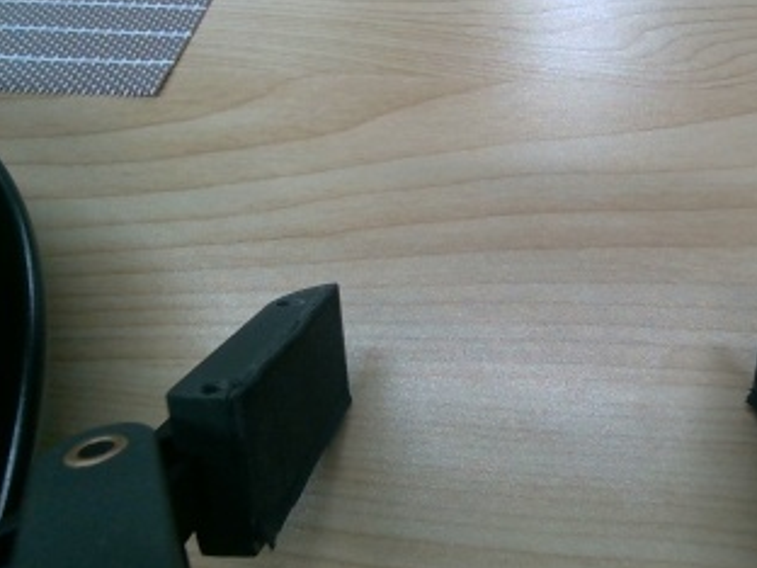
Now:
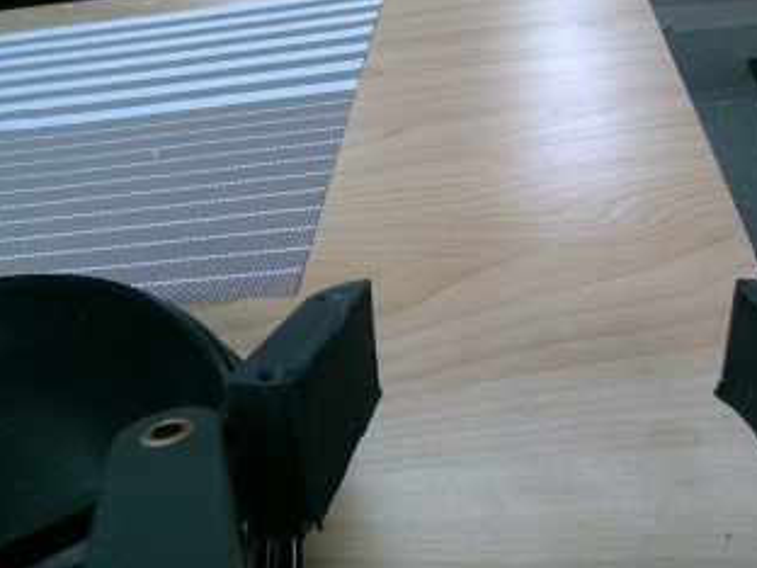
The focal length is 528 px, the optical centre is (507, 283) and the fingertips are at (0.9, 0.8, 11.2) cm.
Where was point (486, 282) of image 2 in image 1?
[444, 114]
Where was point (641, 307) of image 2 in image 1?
[671, 178]
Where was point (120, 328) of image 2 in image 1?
out of view
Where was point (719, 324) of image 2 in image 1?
out of view
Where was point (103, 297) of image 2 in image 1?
out of view
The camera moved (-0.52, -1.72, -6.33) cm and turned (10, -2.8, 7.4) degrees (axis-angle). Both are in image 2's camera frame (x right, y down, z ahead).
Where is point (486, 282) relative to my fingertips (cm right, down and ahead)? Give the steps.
In image 1: (444, 114)
Lens distortion: small
Corrected for the turn = (444, 114) rotated by (-10, 2.8, -7.4) degrees = (457, 219)
Shift in y = 219 - 282 = -63 px
Pixels from centre = 219 - 283 = -64 px
Depth = (focal length * move down - pixels from centre * move ahead) / shift = (528 * (-1.72) - (-64) * (-6.33)) / (-63) = (-908.16 - 405.12) / (-63) = -1313.28 / (-63) = 20.8 cm
Right of the camera = (x - centre x) * depth / focal length = (486 - 507) * 20.8 / 528 = -0.8 cm
Down from the camera = (y - centre y) * depth / focal length = (282 - 283) * 20.8 / 528 = 0.0 cm
Offset = (right, down, depth) - fingertips = (-0.8, 0.0, 20.8) - (0.9, 0.8, 11.2) = (-1.7, -0.8, 9.6) cm
Between the fingers? no
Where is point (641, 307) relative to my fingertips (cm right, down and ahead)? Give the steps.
In image 1: (671, 178)
Lens distortion: small
Corrected for the turn = (671, 178) rotated by (-10, 2.8, -7.4) degrees = (687, 249)
Shift in y = 249 - 307 = -58 px
Pixels from centre = 249 - 283 = -34 px
Depth = (focal length * move down - pixels from centre * move ahead) / shift = (528 * (-1.72) - (-34) * (-6.33)) / (-58) = (-908.16 - 215.22) / (-58) = -1123.38 / (-58) = 19.4 cm
Right of the camera = (x - centre x) * depth / focal length = (641 - 507) * 19.4 / 528 = 4.9 cm
Down from the camera = (y - centre y) * depth / focal length = (307 - 283) * 19.4 / 528 = 0.9 cm
Offset = (right, down, depth) - fingertips = (4.9, 0.9, 19.4) - (0.9, 0.8, 11.2) = (4.0, 0.1, 8.2) cm
Between the fingers? no
